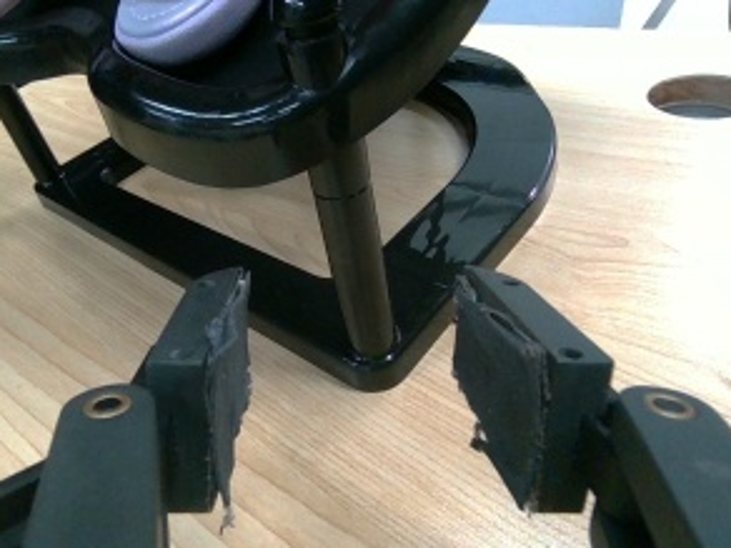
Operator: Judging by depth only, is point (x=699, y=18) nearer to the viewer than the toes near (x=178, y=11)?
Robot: No.
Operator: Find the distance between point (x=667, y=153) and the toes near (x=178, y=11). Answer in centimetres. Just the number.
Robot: 22.5
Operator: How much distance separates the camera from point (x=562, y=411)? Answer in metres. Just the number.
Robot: 0.070
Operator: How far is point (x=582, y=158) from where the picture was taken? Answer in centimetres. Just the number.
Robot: 27.2
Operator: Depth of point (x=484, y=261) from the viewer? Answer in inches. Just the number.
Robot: 8.5
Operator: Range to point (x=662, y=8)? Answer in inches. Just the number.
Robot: 71.8
